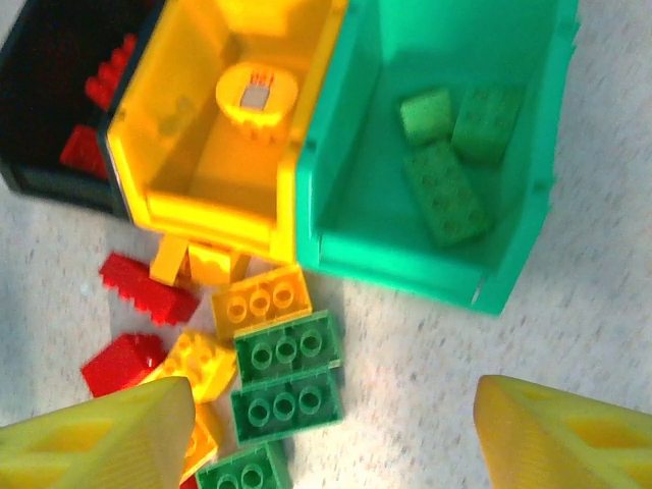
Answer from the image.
**Question:** If someone slid the green container at (354, 114) over to the small green plastic brick at (455, 216), would it travel up or down in the frame?
**Answer:** down

**Question:** When the small green plastic brick at (455, 216) is moved to the yellow container at (205, 180), does it go right or left in the photo?
**Answer:** left

**Question:** To get the green container at (354, 114) over to the small green plastic brick at (455, 216), would it have to go right or left in the image?
**Answer:** right

